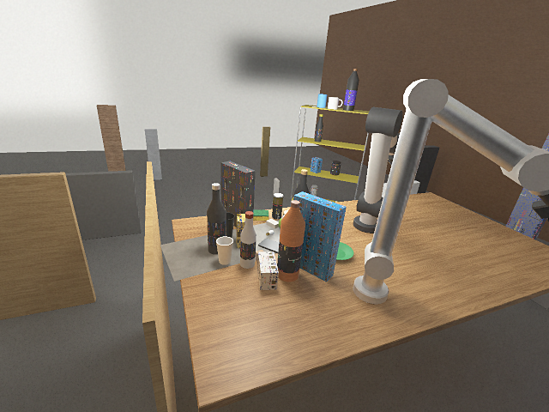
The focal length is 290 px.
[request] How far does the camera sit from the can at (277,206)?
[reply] About 1.500 m from the camera.
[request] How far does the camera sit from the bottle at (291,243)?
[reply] About 1.007 m from the camera.
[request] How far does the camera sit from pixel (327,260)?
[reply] About 1.059 m from the camera.
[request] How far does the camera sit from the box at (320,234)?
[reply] About 1.045 m from the camera.
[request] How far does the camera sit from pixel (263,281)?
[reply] About 1.011 m from the camera.
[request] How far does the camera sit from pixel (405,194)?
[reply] About 0.852 m from the camera.
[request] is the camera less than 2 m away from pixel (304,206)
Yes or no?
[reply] Yes
